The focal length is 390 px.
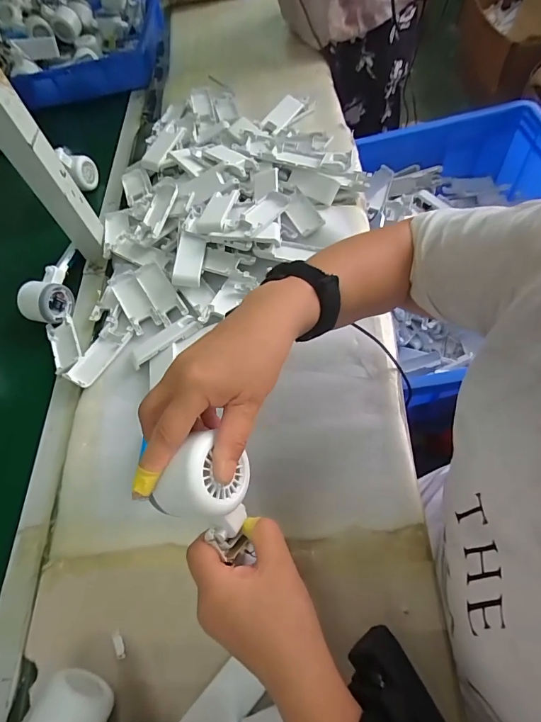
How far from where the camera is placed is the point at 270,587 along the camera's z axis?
25.5 cm

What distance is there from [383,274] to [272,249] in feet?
0.79

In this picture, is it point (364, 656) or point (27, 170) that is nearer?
point (364, 656)

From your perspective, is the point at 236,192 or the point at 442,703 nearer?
the point at 442,703

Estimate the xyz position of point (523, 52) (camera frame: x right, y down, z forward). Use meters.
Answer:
(0.830, -1.009, 1.341)

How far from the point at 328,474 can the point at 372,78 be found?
0.84 meters

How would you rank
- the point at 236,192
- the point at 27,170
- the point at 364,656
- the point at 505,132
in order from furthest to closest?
the point at 505,132, the point at 236,192, the point at 27,170, the point at 364,656

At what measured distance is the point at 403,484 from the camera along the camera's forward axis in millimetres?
406

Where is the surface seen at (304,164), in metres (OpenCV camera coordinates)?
(0.051, -0.301, 0.617)

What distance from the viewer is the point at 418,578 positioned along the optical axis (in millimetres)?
366

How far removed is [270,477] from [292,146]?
0.52m

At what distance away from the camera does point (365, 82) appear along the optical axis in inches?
33.41

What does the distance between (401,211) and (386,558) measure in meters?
0.62

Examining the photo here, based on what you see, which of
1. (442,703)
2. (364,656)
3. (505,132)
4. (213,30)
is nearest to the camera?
(364,656)

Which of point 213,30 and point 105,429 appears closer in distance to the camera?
point 105,429

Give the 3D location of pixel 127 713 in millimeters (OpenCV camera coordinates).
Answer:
(-128, 314, 338)

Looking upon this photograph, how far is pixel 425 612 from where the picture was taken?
13.83 inches

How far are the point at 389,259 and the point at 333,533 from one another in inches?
10.61

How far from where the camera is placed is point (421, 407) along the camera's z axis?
606 millimetres

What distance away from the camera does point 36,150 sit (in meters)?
0.49

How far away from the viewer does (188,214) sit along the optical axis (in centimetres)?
58.4

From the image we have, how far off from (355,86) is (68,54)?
2.091ft

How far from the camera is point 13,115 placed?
0.46m
